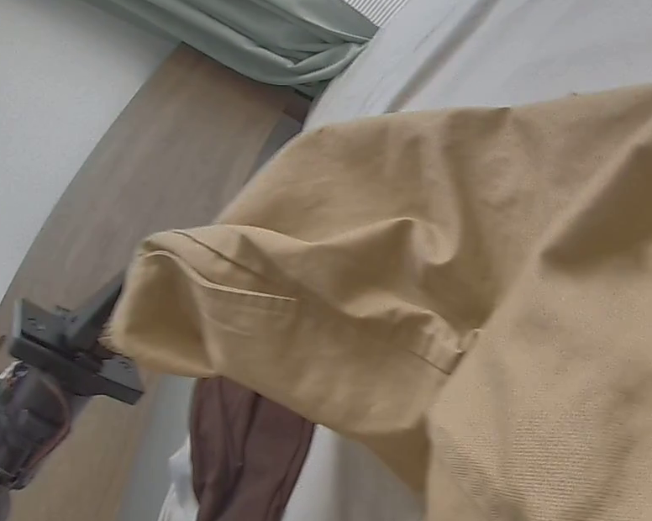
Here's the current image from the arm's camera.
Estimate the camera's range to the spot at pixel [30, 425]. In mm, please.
about 271 mm
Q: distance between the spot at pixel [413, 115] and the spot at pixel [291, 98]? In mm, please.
about 1298 mm
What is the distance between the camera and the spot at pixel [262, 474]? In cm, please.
about 41 cm
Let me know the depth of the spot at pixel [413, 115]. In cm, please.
about 23 cm
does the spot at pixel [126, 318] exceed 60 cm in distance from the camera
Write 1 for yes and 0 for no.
0
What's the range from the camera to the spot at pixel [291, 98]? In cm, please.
about 144 cm
